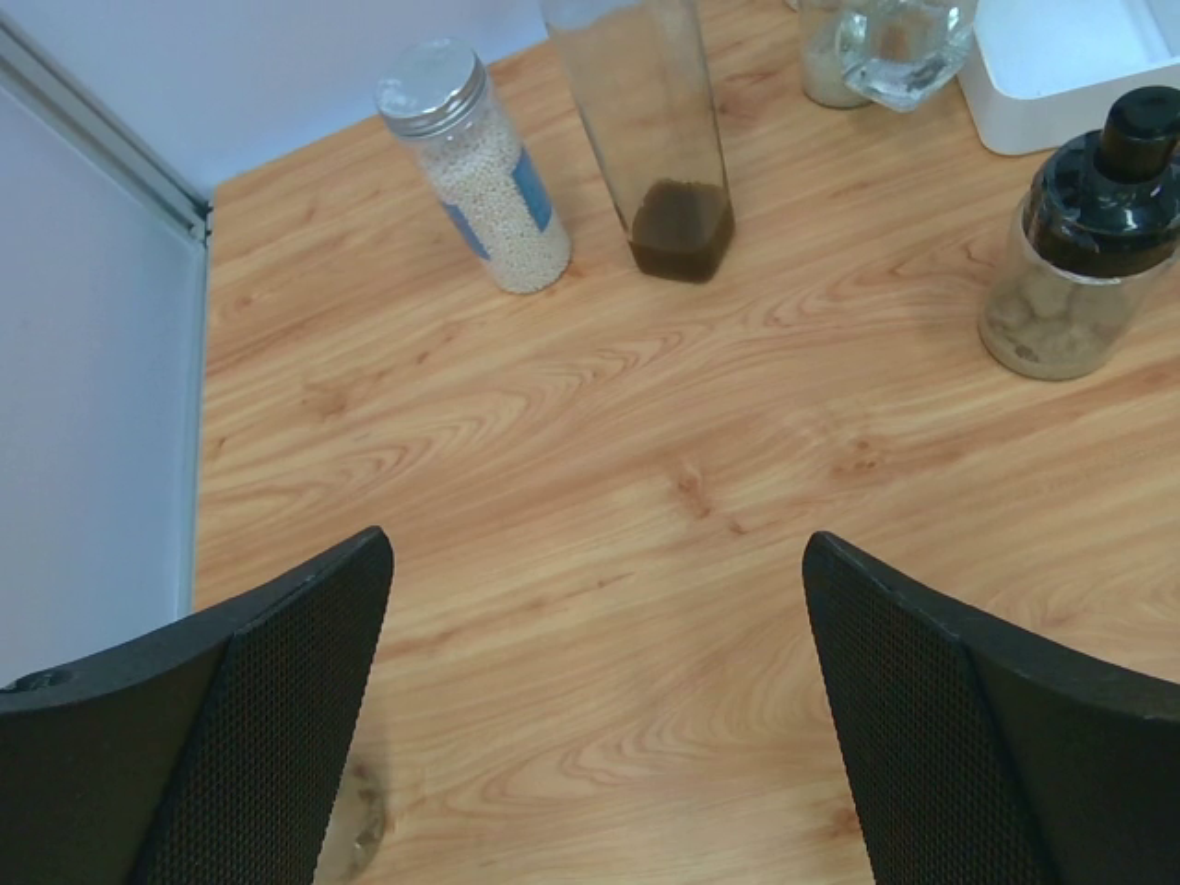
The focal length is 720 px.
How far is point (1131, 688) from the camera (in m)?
0.068
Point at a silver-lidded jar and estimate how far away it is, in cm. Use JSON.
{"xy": [472, 170], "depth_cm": 38.5}
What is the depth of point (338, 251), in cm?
55.2
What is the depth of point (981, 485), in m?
0.348
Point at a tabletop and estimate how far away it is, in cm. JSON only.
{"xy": [611, 461], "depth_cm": 41.1}
